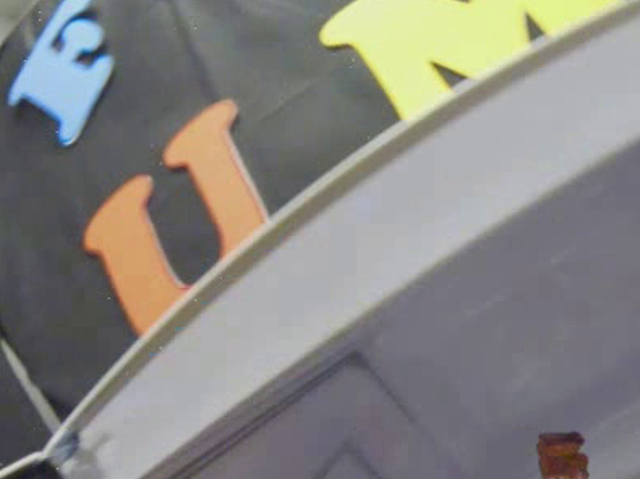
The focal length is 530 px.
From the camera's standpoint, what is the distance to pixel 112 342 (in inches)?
26.11

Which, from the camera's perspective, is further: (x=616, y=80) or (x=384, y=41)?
(x=384, y=41)

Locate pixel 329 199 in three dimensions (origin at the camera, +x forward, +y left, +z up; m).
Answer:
(0.118, -0.002, 0.010)

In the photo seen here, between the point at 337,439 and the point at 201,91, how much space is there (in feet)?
1.902

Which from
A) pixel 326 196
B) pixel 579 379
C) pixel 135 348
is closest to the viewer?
pixel 326 196

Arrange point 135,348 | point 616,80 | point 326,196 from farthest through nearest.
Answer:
1. point 135,348
2. point 326,196
3. point 616,80

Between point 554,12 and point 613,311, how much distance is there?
16.33 inches

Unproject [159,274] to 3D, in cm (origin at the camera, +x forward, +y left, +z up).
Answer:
(67.0, 21.7, -4.4)

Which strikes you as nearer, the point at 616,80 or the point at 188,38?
the point at 616,80

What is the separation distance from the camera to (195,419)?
0.451 ft

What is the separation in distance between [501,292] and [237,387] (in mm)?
295

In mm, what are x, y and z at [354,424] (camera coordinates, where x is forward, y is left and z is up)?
(326, -16, -136)

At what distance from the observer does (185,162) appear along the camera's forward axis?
27.13 inches

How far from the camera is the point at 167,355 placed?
0.140 metres

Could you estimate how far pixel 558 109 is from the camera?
0.097 metres

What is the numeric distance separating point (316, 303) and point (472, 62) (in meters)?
0.528

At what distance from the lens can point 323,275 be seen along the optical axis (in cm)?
11.9

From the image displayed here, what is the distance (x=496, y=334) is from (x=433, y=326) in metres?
0.050

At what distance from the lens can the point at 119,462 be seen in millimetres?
152

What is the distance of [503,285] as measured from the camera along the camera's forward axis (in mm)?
378

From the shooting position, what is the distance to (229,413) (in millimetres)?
135

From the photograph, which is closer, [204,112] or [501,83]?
[501,83]

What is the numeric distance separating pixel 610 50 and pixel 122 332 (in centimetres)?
68.7
